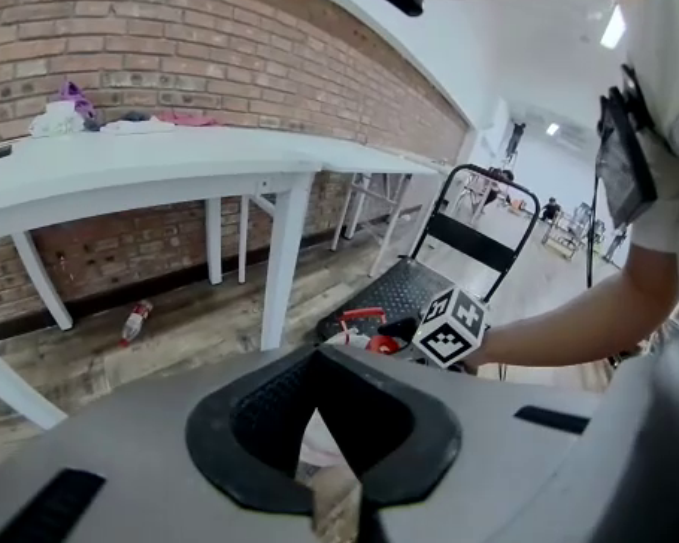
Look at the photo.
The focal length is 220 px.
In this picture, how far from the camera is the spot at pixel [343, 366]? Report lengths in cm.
approximately 9.3 centimeters

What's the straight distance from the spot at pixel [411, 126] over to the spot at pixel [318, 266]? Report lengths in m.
approximately 1.495 meters

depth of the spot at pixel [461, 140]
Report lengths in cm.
approximately 306.8 centimeters

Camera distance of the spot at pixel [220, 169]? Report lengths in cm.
approximately 28.3 centimeters

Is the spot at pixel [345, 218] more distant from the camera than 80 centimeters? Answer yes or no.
yes

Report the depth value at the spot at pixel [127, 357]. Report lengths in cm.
approximately 63.1 centimeters

